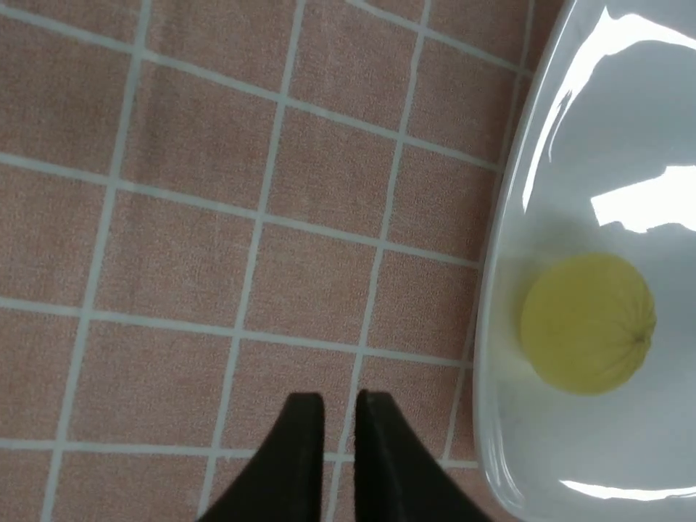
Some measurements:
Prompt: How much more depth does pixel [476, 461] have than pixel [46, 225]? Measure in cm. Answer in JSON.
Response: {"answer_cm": 7.7}

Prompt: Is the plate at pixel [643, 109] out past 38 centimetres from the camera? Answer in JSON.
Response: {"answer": false}

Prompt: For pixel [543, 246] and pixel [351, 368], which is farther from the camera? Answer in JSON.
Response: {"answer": "pixel [543, 246]"}

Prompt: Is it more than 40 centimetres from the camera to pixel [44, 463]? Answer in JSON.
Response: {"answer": false}

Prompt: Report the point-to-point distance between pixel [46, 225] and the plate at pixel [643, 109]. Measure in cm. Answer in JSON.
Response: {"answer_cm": 24.4}

